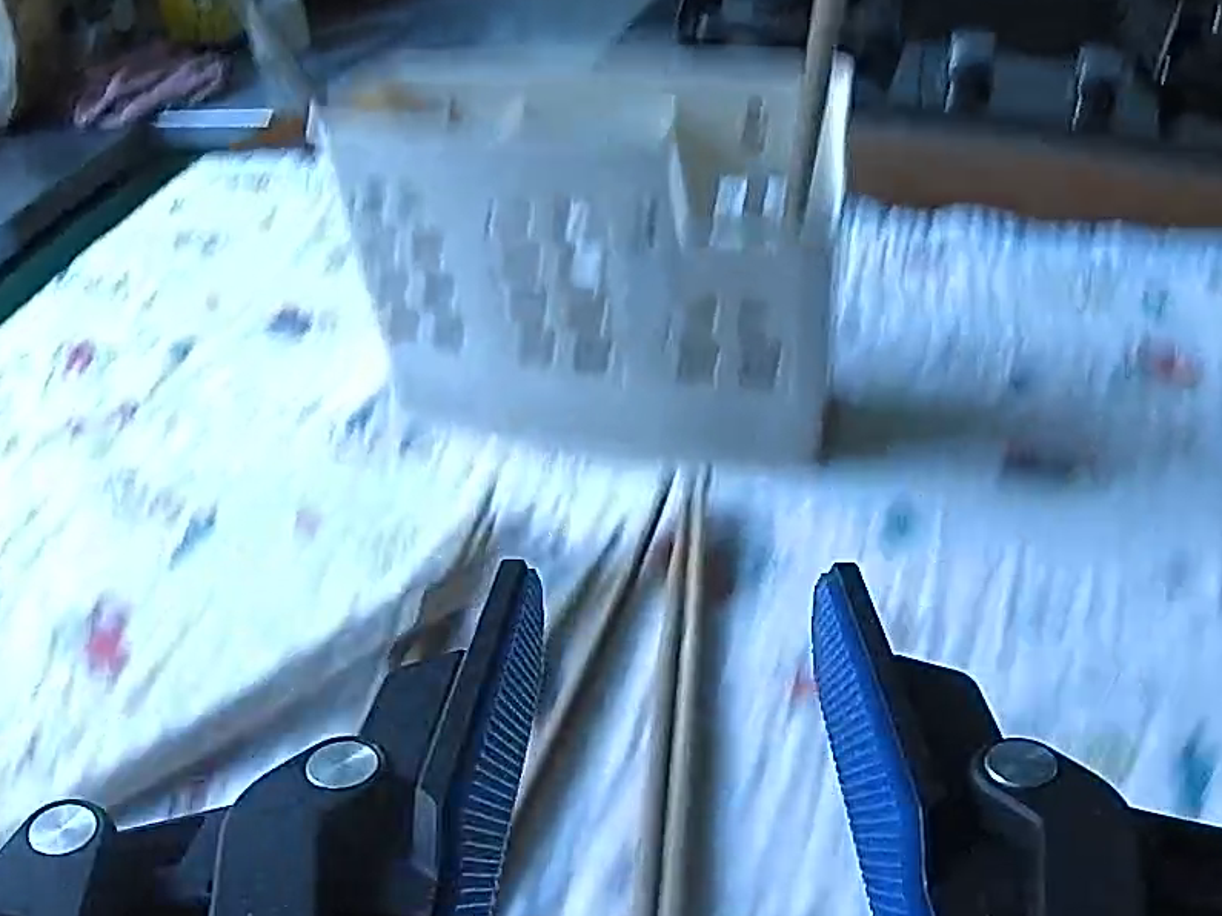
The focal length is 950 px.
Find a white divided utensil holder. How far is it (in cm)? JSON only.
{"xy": [581, 260], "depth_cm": 32.9}
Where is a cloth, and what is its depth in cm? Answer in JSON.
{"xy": [1119, 475], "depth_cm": 35.5}
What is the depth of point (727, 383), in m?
0.350
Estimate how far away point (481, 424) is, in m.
0.395
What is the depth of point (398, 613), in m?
0.321
